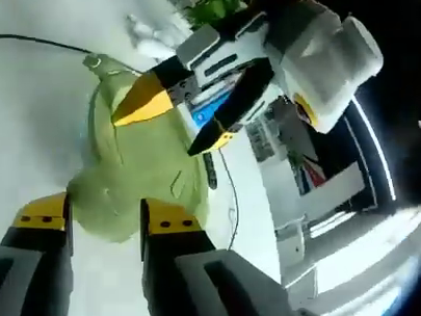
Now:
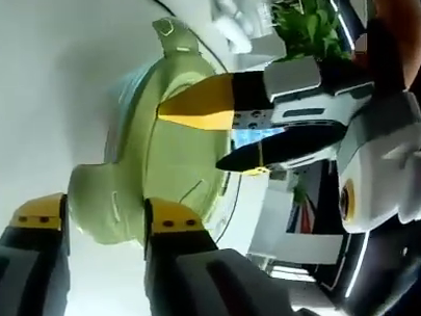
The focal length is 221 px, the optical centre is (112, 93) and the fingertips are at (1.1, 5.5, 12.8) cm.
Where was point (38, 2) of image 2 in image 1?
out of view
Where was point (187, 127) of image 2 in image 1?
[139, 122]
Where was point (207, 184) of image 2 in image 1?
[189, 174]
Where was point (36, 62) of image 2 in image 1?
[3, 124]
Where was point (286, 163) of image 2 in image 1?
[243, 119]
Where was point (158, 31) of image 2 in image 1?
[89, 66]
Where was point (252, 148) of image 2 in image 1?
[210, 124]
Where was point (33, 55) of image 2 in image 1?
out of view
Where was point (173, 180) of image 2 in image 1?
[157, 179]
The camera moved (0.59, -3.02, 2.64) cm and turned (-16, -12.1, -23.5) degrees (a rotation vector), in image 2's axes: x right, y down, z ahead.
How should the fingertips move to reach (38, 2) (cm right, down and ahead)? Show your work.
Match in image 1: out of view, so can't triangulate
Estimated depth ≈ 16.2 cm
Right of the camera ≈ -6.0 cm
Down from the camera ≈ -7.4 cm
Offset = (right, down, depth) - fingertips = (-6.0, -7.4, 16.2) - (1.1, 5.5, 12.8) = (-7.1, -12.9, 3.4) cm
Would the fingertips close on that exact spot? no
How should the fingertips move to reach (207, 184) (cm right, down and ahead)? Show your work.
Match in image 1: (189, 174)
Lens distortion: too large to triangulate
Estimated depth ≈ 18.3 cm
Right of the camera ≈ 9.0 cm
Down from the camera ≈ 8.7 cm
Offset = (right, down, depth) - fingertips = (9.0, 8.7, 18.3) - (1.1, 5.5, 12.8) = (7.9, 3.2, 5.5) cm
Would the fingertips close on that exact spot? no
